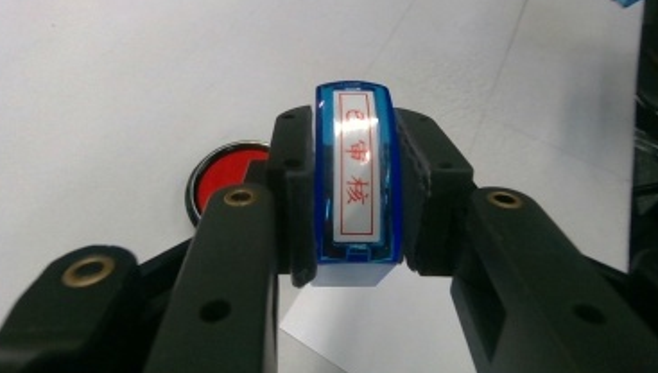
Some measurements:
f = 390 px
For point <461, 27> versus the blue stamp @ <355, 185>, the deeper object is point <461, 27>.
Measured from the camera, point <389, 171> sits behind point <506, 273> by 32 mm.
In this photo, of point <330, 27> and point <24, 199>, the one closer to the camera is point <24, 199>.
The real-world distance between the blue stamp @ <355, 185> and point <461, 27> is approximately 298 mm.
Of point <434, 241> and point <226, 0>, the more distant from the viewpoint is point <226, 0>.
